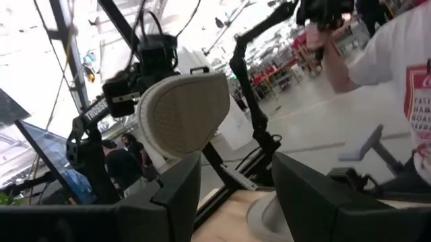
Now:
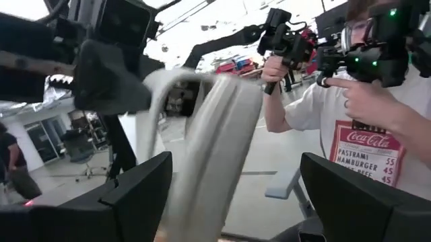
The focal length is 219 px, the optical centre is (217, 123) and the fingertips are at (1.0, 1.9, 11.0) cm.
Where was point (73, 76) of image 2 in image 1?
[139, 97]
